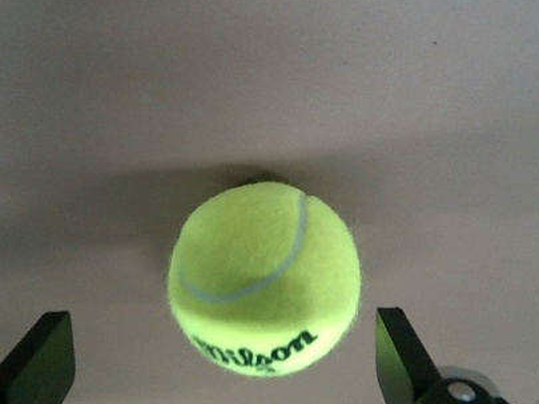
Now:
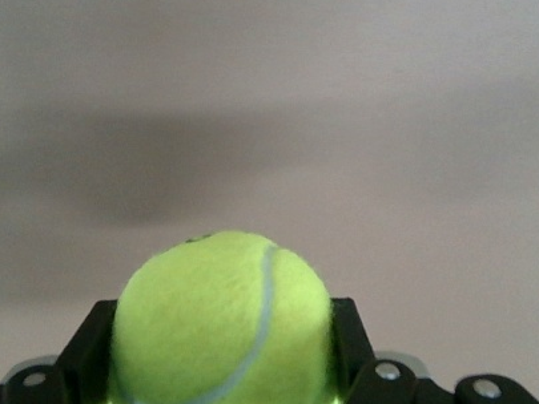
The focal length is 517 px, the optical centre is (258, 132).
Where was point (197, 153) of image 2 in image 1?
[158, 162]
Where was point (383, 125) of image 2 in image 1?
[411, 121]
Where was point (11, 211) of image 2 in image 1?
out of view
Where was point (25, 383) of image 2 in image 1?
on the gripper
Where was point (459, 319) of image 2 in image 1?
[496, 367]
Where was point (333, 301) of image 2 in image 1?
on the gripper
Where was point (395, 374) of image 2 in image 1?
on the gripper
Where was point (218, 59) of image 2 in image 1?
[184, 28]
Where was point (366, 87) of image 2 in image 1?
[390, 67]
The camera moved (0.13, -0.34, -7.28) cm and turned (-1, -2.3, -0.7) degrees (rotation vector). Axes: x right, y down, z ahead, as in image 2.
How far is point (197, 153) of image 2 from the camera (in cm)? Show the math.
Same point in image 1: (158, 162)
Lens distortion: small
With the camera's turn undone = (158, 162) rotated by (1, 2.3, 0.7) degrees = (179, 152)
Parallax in x = 179 − 197 = -18 px
Pixels from centre = 179 − 258 = -79 px
Depth = (focal length × move right − pixels from centre × move ahead) ÷ parallax = (517 × 0.13 − (-79) × (-7.28)) ÷ (-18) = (67.21 − 575.12) ÷ (-18) = -507.91 ÷ (-18) = 28.2 cm
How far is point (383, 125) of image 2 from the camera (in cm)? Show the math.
Same point in image 1: (411, 121)
Lens distortion: small
With the camera's turn undone = (411, 121) rotated by (1, 2.3, 0.7) degrees = (434, 114)
Parallax in x = 434 − 383 = 51 px
Pixels from centre = 434 − 258 = 176 px
Depth = (focal length × move right − pixels from centre × move ahead) ÷ parallax = (517 × 0.13 − 176 × (-7.28)) ÷ 51 = (67.21 − (-1281.28)) ÷ 51 = 1348.49 ÷ 51 = 26.4 cm
